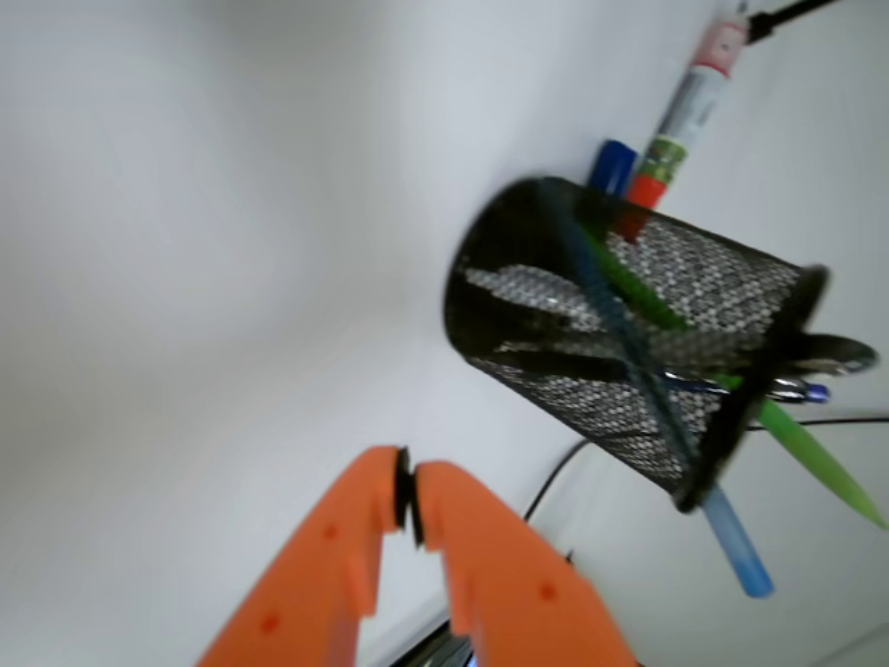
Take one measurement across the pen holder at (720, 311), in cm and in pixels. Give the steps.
Actual size ≈ 10.4 cm
Edges: (478, 219), (762, 395)
Size in the image = sqrt((762 - 478)^2 + (395 - 219)^2) = 334 px
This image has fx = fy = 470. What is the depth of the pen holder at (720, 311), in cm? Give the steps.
Distance from the camera = focal length * actual size / size in the image = 470 * 10.4 / 334 = 14.6 cm
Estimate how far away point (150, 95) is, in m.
0.082
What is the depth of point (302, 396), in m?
0.146
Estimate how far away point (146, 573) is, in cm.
13.2
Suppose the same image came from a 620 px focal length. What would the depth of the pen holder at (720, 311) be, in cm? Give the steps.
Distance from the camera = focal length * actual size / size in the image = 620 * 10.4 / 334 = 19.3 cm
